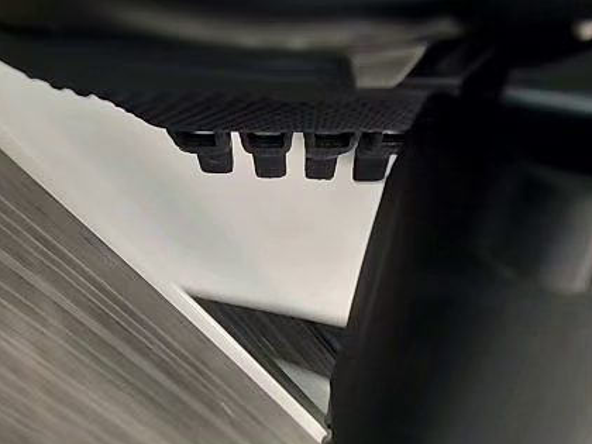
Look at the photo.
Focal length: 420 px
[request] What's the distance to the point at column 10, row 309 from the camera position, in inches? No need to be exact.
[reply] 23 inches
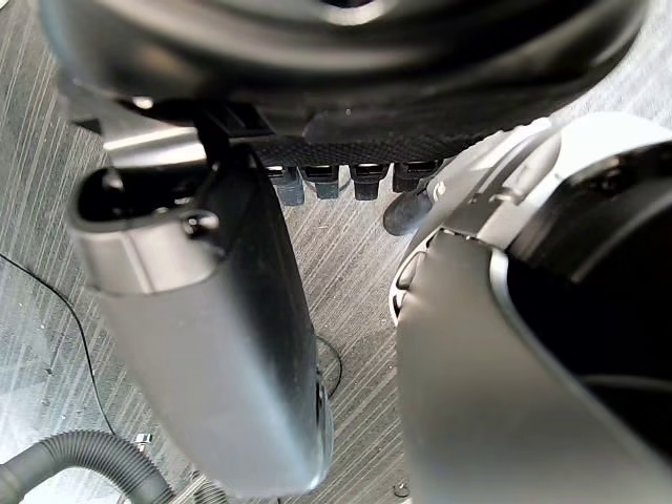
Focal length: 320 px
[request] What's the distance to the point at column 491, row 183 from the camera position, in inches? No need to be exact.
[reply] 9 inches
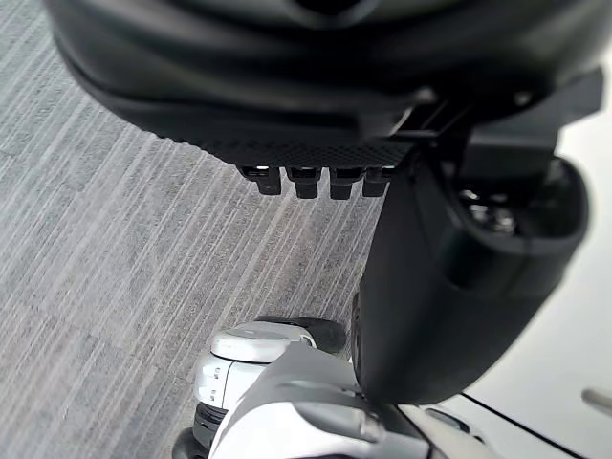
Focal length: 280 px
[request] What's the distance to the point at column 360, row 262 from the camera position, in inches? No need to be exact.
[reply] 25 inches
